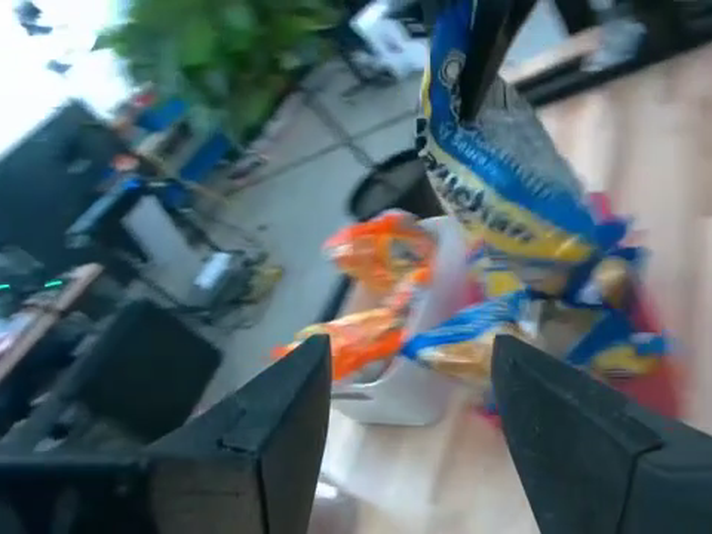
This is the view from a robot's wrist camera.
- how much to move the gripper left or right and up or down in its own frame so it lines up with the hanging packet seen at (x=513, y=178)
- 52 mm to the right and 22 mm up
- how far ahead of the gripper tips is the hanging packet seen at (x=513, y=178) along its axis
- 114 mm
